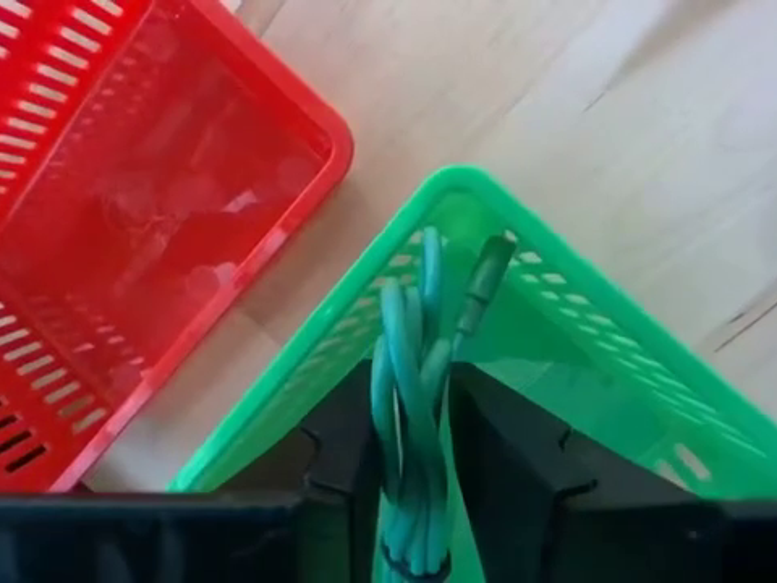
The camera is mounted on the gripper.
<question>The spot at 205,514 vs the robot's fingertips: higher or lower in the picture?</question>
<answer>Lower.</answer>
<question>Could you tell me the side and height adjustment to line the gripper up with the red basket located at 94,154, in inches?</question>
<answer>Left by 4.2 inches and up by 1.5 inches.</answer>
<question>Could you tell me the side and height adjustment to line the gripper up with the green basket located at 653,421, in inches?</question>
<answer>Right by 3.3 inches and down by 1.6 inches.</answer>
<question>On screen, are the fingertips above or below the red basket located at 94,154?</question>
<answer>Below.</answer>
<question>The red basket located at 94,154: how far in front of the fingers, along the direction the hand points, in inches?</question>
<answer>Approximately 3.9 inches.</answer>
